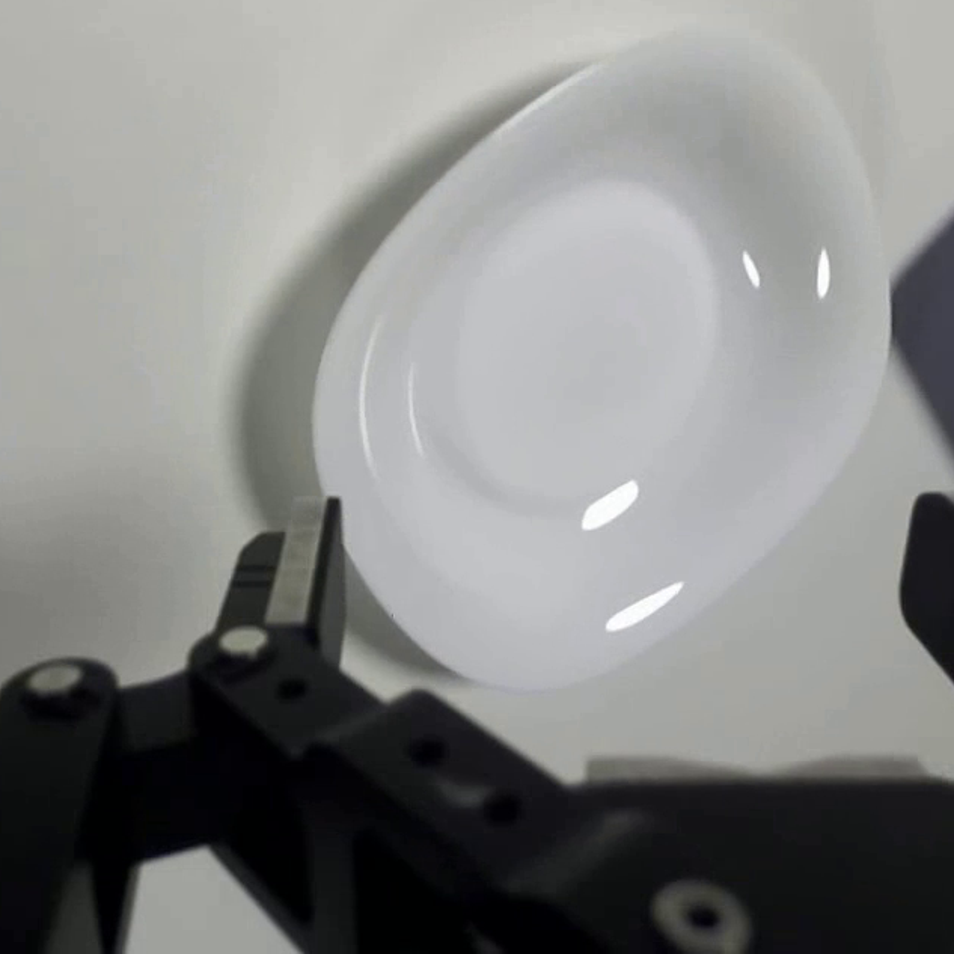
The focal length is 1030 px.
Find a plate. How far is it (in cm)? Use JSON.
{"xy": [588, 336], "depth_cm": 36.7}
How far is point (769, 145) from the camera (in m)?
0.35
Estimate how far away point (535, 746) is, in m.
0.44
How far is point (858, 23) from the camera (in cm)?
36.4
